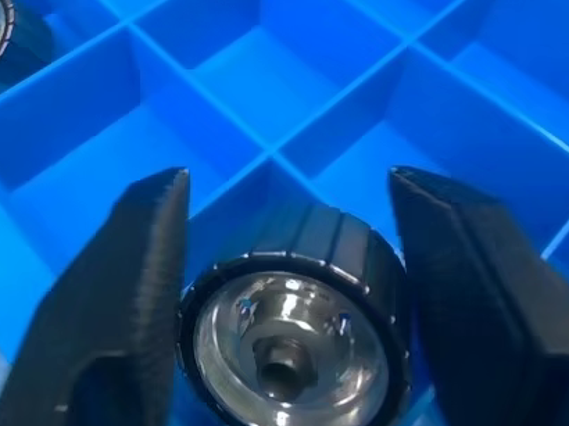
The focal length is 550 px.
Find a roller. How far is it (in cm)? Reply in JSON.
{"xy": [293, 328], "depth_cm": 8.2}
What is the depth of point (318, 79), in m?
0.180
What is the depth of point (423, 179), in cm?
9.7
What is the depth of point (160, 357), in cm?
7.4
